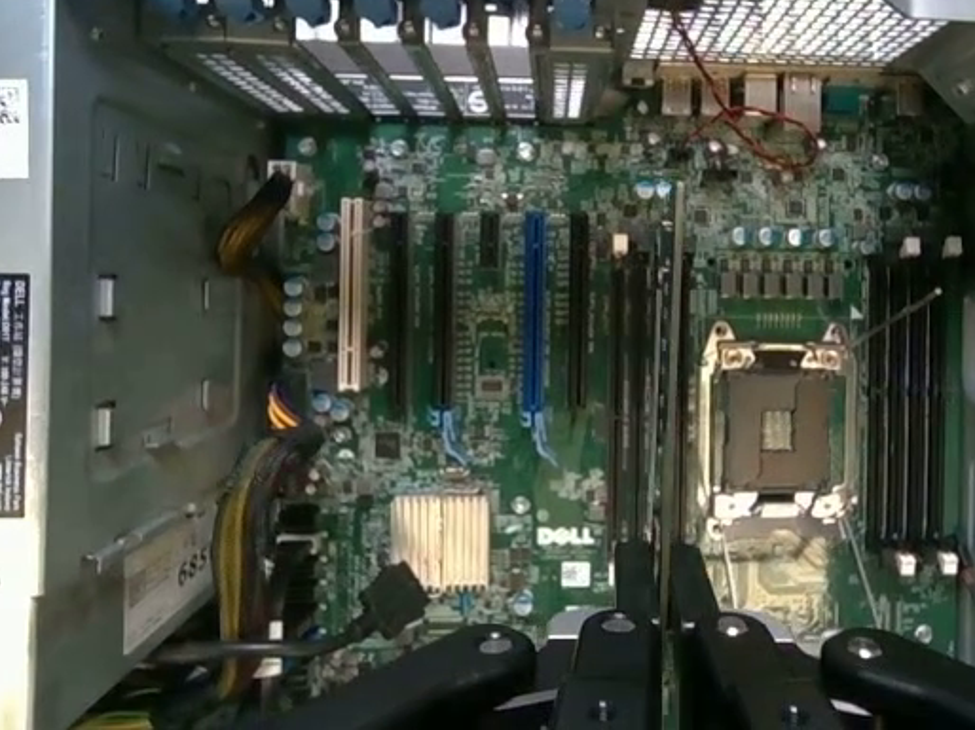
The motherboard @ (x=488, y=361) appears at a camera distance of 35.0 cm.
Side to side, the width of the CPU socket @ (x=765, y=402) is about 7.6 cm.
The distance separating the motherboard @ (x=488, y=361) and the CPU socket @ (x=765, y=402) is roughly 13.3 cm.
